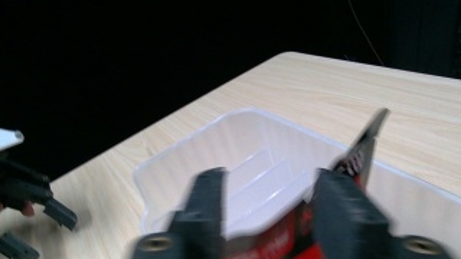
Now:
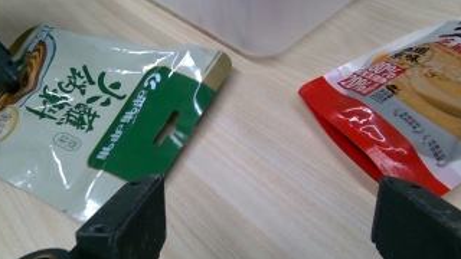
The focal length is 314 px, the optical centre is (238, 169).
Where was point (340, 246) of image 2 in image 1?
out of view
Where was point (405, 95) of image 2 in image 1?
out of view
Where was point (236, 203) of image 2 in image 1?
out of view
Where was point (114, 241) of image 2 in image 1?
on the gripper
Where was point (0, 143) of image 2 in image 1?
out of view
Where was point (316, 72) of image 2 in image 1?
out of view
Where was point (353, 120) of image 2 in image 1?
out of view
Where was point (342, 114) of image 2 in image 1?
out of view
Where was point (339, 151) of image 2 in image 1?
out of view
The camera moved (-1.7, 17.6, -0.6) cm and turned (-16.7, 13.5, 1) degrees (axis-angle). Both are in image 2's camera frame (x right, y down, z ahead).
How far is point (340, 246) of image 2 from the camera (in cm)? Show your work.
Match in image 1: out of view, so can't triangulate
Depth ≈ 14.0 cm
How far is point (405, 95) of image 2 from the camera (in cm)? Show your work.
Match in image 1: out of view, so can't triangulate
Depth ≈ 16.0 cm
